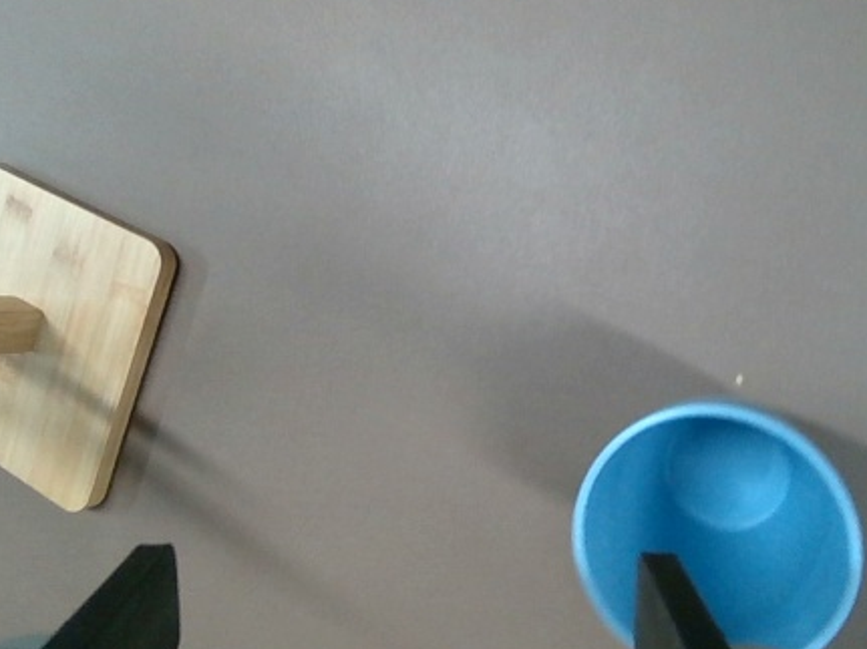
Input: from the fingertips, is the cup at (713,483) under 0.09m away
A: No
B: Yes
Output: A
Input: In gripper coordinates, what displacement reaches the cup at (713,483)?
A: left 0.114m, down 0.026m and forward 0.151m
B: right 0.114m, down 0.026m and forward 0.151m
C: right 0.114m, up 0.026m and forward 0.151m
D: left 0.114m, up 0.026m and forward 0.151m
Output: B
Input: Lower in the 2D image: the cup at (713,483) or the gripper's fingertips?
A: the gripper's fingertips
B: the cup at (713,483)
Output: A
